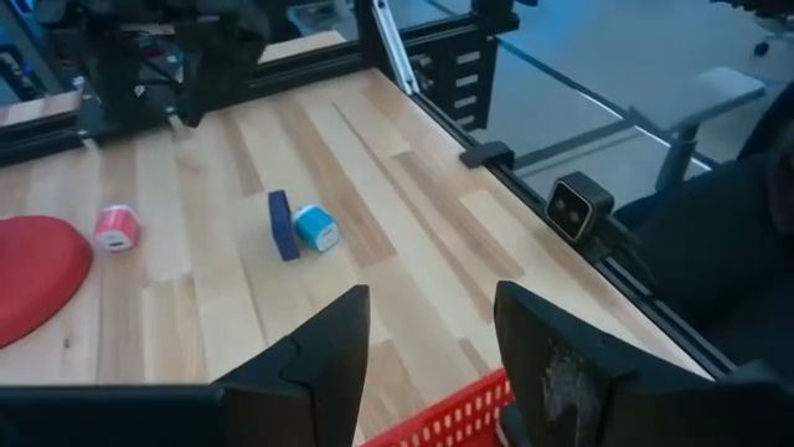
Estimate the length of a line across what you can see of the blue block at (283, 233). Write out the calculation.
Real size ≈ 6.9 cm
Opposite edges: (275, 191), (289, 260)
Size in pixels = √((289 − 275)² + (260 − 191)²) = 70 px
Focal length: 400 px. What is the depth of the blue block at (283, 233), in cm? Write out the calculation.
Depth = focal length × real size / size in pixels = 400 × 6.9 / 70 = 39.4 cm
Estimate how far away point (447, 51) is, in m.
0.692
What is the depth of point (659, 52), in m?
2.509
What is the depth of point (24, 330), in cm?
32.8
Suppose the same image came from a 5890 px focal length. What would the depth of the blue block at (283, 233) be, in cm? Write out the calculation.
Depth = focal length × real size / size in pixels = 5890 × 6.9 / 70 = 580.6 cm
